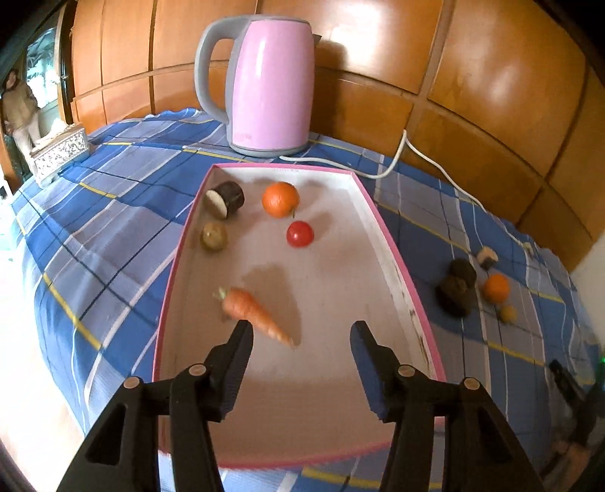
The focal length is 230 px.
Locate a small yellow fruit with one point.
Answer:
(509,313)

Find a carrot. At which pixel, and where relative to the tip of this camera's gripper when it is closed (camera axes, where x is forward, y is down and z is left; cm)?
[252, 312], offset (2.9, 0.0, 3.4)

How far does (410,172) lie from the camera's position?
41.6 centimetres

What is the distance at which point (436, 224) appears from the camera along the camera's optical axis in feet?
1.040

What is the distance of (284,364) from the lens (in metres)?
0.155

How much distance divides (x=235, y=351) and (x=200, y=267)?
131mm

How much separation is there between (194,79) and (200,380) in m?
0.379

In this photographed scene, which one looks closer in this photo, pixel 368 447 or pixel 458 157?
pixel 368 447

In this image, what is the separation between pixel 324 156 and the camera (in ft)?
1.252

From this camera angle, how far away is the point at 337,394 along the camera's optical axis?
145 mm

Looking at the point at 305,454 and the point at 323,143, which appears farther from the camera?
the point at 323,143

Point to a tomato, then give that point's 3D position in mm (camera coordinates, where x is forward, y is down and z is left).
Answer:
(300,234), at (215, -27, 1)

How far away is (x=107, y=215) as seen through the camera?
230mm

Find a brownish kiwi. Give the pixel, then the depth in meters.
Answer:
(214, 237), 0.195 meters

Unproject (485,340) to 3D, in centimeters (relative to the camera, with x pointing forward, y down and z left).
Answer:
(19.7, 8.9, -21.4)

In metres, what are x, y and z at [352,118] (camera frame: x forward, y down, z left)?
(0.429, -0.318, -0.113)

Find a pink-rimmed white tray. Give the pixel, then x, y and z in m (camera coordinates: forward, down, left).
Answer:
(390, 245), at (0.213, -0.018, -0.087)

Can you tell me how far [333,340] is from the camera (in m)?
0.172

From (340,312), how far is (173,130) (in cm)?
54.7

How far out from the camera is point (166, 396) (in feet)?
0.206

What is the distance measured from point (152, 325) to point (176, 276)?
46 mm

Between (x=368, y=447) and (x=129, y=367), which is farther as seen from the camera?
(x=129, y=367)

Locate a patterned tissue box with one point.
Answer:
(59, 153)
